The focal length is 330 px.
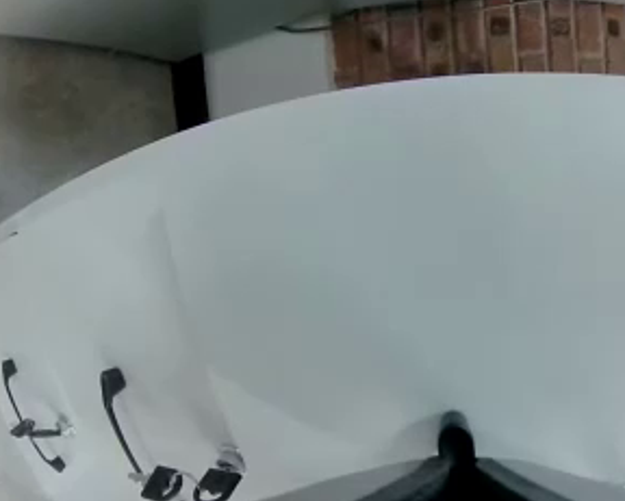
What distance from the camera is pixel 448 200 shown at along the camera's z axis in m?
0.10

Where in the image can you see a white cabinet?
(458, 267)

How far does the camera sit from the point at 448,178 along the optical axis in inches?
3.88

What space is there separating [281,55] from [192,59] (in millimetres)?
205

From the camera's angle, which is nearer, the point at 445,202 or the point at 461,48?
the point at 445,202

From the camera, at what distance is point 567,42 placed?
0.45 m

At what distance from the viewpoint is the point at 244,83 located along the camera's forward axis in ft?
2.24

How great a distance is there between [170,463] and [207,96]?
699 mm

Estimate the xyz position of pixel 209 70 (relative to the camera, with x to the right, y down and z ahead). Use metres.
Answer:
(-0.233, -0.369, 0.699)

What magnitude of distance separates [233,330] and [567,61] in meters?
0.71

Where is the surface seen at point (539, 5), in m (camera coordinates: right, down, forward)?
(0.371, -0.499, 0.459)

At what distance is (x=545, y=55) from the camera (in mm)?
477

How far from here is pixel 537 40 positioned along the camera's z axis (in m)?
0.48

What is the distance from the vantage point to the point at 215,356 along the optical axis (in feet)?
0.49

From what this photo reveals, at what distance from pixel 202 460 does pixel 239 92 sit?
0.68 m

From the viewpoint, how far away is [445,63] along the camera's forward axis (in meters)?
0.56
